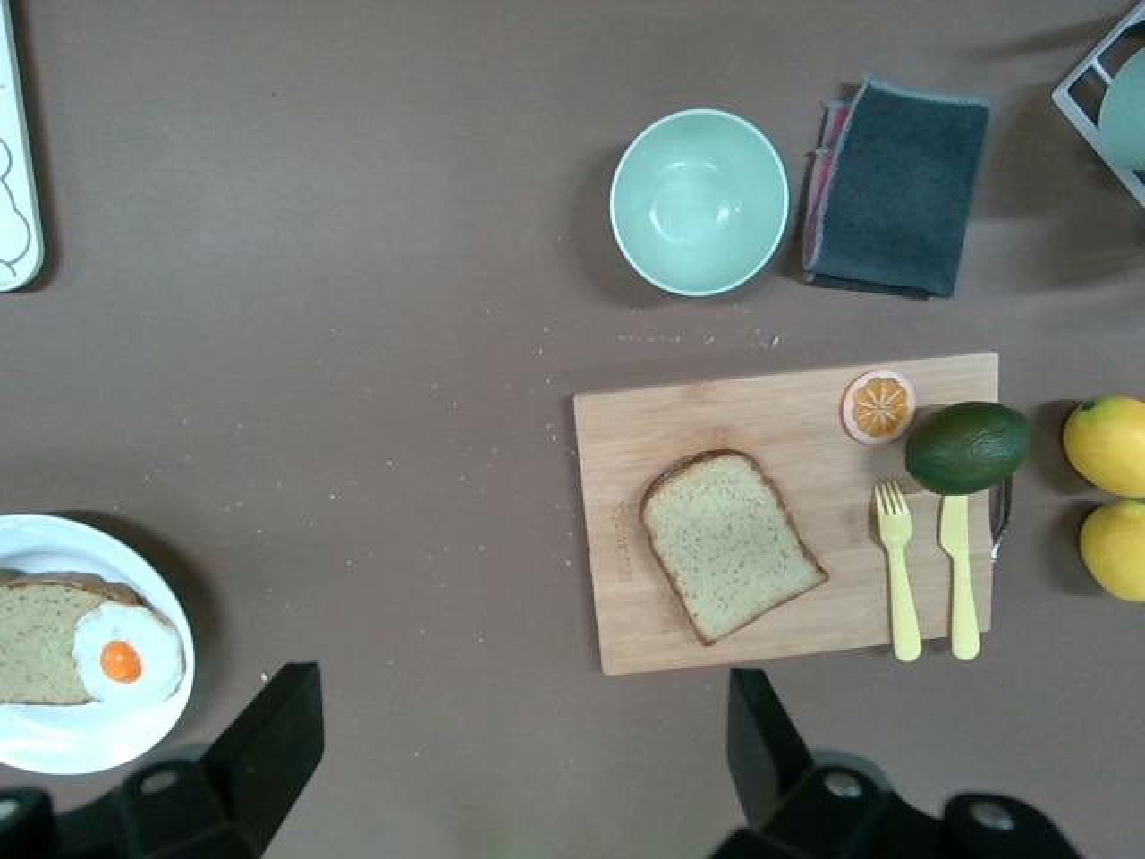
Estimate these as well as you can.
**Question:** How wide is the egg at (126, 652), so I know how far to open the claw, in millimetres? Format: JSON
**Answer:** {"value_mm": 87}

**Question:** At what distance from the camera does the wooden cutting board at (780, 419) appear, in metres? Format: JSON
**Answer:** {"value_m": 0.534}

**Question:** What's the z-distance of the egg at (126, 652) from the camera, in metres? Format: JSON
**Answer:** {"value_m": 0.534}

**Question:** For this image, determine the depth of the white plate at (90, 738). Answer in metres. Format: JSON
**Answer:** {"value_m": 0.564}

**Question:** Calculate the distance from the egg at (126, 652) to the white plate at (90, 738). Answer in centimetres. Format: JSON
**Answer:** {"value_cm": 9.9}

